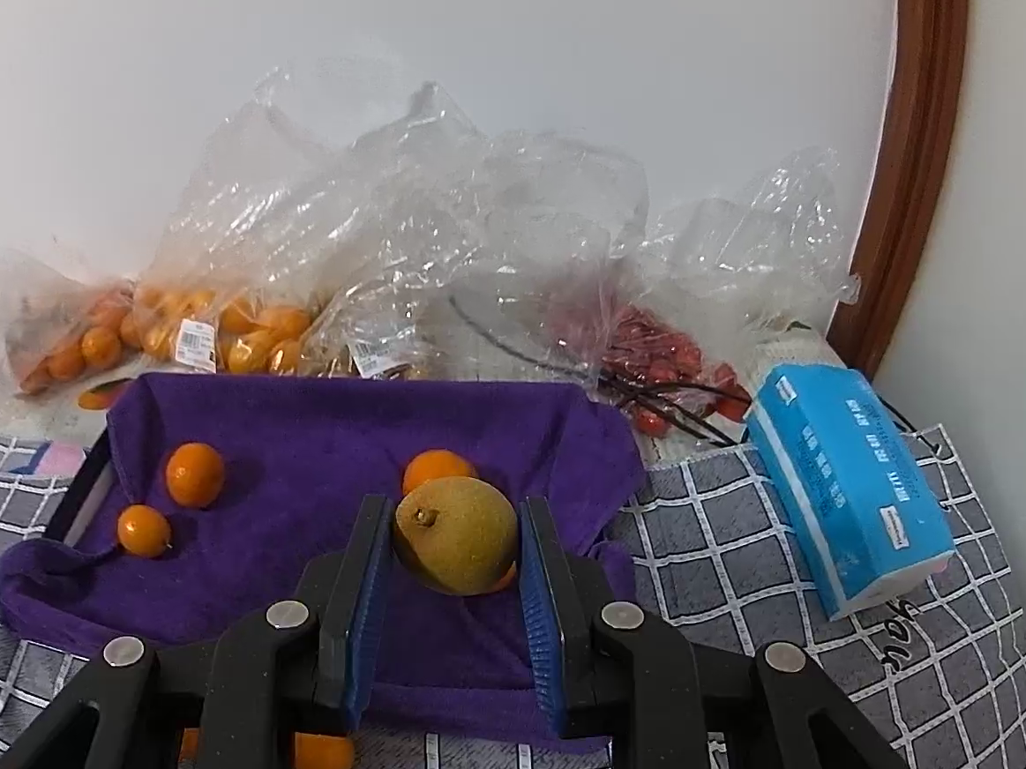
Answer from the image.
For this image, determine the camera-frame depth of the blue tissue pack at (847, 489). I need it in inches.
It's 9.1 inches away.

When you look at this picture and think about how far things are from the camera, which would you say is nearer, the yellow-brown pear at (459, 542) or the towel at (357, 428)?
Should be the yellow-brown pear.

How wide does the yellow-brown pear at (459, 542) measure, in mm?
Around 25 millimeters, I'd say.

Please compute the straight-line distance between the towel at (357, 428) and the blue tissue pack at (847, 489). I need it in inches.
Straight line: 12.0 inches.

